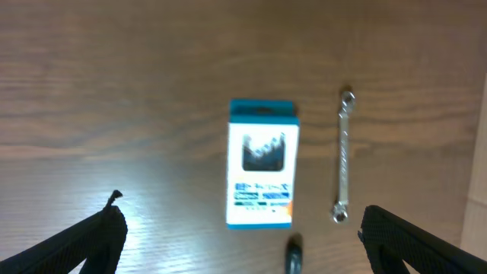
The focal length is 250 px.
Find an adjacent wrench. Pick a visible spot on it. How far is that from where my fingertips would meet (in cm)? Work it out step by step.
Where the fingertips would meet: at (240, 226), depth ≈ 9.5 cm
Adjacent wrench: at (340, 215), depth ≈ 31.8 cm
Ahead = object depth − fingertip depth = 31.8 − 9.5 = 22.3 cm
Right of the fingertips ≈ 12.9 cm
Down from the fingertips ≈ 6.8 cm
Distance = √(ahead² + right² + down²) = √(22.3² + 12.9² + 6.8²) = 26.6 cm
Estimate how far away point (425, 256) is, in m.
0.063
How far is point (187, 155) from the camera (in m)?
0.287
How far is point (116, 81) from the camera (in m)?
0.267
